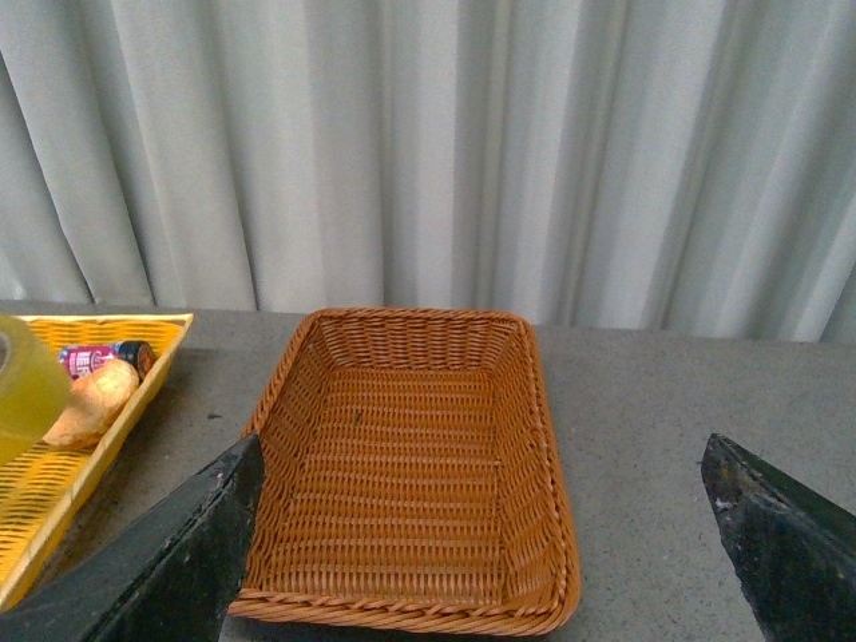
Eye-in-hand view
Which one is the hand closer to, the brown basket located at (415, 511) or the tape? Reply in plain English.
The brown basket sits closer.
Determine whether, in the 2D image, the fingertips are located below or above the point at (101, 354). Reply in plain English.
In the 2D image, the fingertips are below the point at (101, 354).
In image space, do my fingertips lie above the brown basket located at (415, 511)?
Yes.
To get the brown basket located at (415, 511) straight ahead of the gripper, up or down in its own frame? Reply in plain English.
It's down in the gripper's frame.
